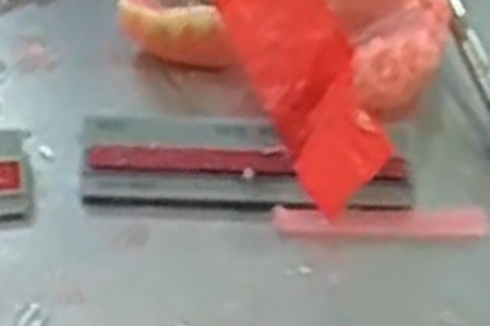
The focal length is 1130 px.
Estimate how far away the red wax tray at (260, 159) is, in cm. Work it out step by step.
Endpoints: (83, 157), (408, 168)
True span: about 8.0 cm
Span in the image = sqrt((408 - 83)^2 + (168 - 157)^2) = 325 px
Distance from the camera = focal length * true span / span in the image = 1130 * 8.0 / 325 = 27.8 cm
